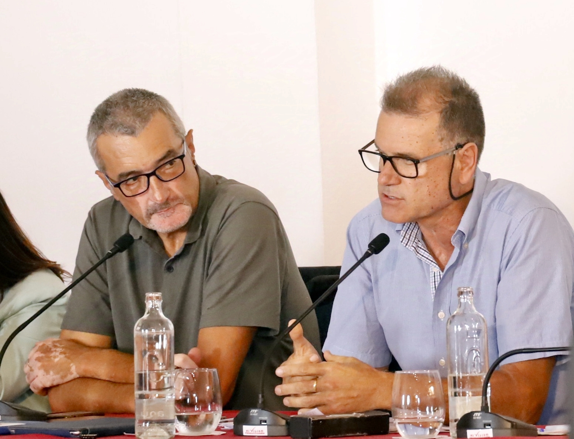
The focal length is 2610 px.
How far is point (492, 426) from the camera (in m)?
3.44
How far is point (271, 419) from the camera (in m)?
3.55
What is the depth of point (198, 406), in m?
3.56
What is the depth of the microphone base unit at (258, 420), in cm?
355.0
